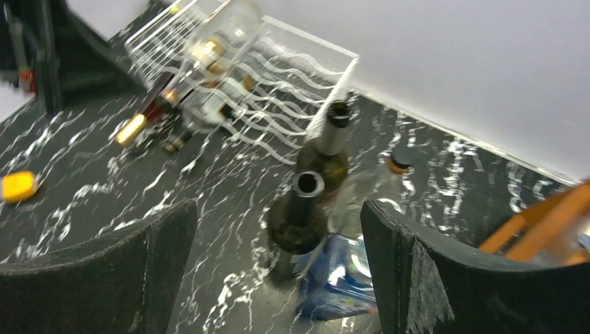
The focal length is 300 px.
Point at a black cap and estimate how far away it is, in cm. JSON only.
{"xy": [339, 110], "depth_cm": 31.3}
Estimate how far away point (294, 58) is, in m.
0.65
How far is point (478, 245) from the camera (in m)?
0.56
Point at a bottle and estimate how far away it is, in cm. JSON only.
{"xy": [322, 158], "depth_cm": 37.2}
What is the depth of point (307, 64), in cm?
61.7
